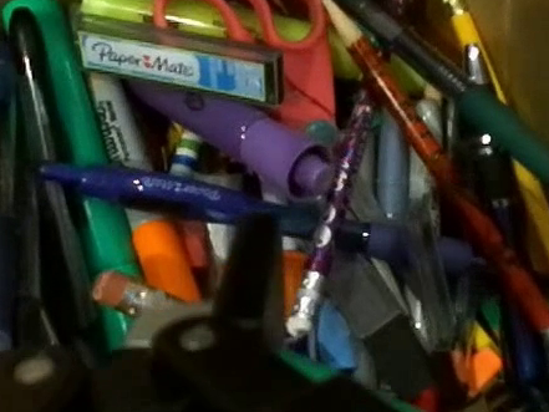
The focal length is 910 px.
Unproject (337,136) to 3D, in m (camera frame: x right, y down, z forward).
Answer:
(0.020, -0.022, 0.286)

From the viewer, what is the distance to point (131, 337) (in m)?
0.240

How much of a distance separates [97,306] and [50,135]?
0.052 meters

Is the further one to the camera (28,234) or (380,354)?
(380,354)

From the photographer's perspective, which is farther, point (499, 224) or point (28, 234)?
point (499, 224)

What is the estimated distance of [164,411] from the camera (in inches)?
4.52

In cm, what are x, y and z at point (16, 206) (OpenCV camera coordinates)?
(-6.9, 0.0, 25.6)

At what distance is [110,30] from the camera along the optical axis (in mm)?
279

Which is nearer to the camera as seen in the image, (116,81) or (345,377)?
(345,377)

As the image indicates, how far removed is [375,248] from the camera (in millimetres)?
276

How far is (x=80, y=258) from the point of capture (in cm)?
26.6

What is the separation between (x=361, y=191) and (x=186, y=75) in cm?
6.5

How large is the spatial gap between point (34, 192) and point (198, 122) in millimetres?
51

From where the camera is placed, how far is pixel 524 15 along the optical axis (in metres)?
0.274

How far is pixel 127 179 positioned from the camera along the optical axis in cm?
26.3

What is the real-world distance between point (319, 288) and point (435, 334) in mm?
45

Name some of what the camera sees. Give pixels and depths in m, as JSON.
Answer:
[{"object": "dark purple pencil", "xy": [333, 215], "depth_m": 0.267}, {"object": "dark red pencil", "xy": [469, 209], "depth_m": 0.281}]

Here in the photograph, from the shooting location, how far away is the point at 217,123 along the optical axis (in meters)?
0.273
